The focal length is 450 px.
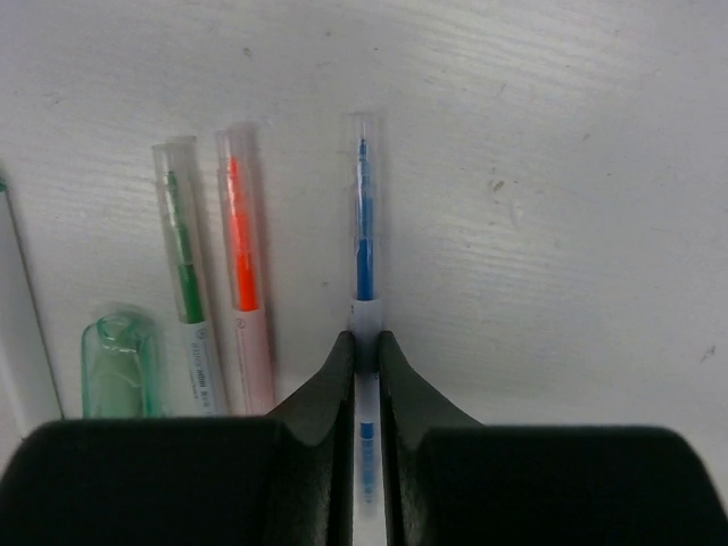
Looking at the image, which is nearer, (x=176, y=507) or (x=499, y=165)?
(x=176, y=507)

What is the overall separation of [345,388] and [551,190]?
82mm

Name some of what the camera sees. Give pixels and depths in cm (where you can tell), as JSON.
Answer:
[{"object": "green pen", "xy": [182, 262], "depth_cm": 13.4}, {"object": "orange pen", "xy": [242, 262], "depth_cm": 13.4}, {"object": "clear green cap", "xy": [117, 364]}, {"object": "thin blue pen", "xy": [363, 239], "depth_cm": 13.4}]

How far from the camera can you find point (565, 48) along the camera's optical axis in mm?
114

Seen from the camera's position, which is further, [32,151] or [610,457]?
[32,151]

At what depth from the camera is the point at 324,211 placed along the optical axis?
0.430 feet

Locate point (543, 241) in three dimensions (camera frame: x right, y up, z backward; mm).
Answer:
(52, 12, -136)

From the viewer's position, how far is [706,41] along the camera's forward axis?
0.114 m

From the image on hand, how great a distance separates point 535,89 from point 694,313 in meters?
0.094

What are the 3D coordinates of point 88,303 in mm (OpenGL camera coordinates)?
(-92, -7, -142)

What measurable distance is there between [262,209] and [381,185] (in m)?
0.035

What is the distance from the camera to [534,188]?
12.9 cm

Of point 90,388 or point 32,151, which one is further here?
point 90,388

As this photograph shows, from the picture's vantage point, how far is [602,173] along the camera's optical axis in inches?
5.03

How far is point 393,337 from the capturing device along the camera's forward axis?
0.457 ft

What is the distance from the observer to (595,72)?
0.116 meters

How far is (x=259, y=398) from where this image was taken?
153mm

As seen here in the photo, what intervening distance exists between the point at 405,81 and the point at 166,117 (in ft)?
0.212
